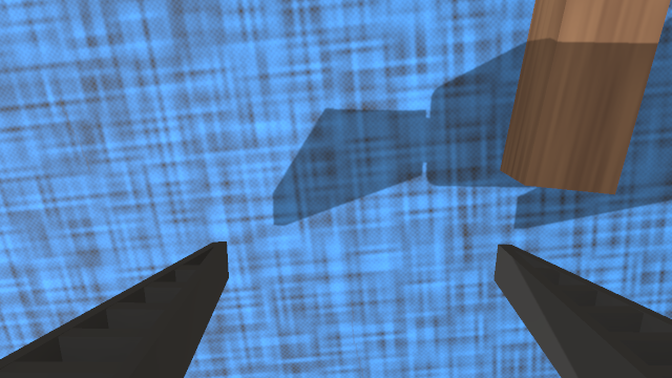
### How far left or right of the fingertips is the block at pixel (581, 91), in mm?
65 mm right

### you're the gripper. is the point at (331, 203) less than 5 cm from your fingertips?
Yep

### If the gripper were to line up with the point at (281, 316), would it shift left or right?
Left

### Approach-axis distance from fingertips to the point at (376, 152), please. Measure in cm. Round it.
3 cm

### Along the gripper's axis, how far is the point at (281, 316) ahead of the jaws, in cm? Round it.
3 cm

